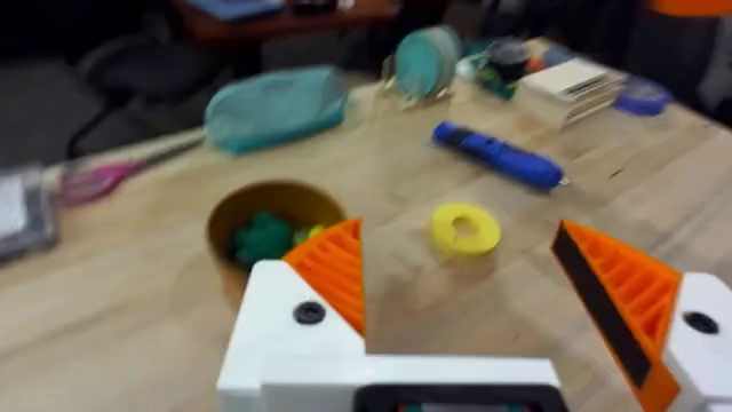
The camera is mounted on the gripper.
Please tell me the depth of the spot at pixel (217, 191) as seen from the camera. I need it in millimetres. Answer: 576 millimetres
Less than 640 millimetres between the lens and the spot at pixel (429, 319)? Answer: yep
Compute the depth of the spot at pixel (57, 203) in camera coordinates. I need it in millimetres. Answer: 540 millimetres
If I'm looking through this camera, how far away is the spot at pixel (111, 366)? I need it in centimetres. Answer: 39.7 centimetres
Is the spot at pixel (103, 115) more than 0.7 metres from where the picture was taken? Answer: yep
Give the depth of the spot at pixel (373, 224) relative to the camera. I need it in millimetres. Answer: 552 millimetres
